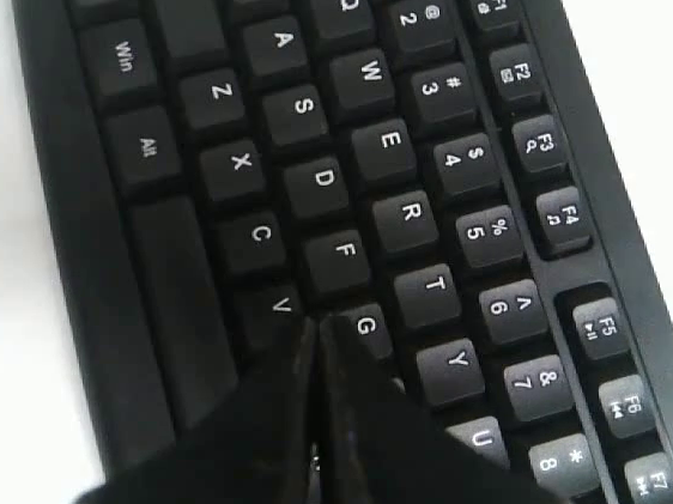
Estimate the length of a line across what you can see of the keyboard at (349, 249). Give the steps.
Actual span ≈ 14.7 cm
Opposite edges: (58, 249), (644, 249)
Apparent span = 644 - 58 = 586 px
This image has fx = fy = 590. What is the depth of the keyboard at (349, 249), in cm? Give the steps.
Depth = focal length × actual span / apparent span = 590 × 14.7 / 586 = 14.8 cm
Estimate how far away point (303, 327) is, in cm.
10.9
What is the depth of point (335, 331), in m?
0.107
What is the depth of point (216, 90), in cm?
14.8
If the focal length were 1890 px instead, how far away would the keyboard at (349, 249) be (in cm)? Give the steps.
Depth = focal length × actual span / apparent span = 1890 × 14.7 / 586 = 47.4 cm
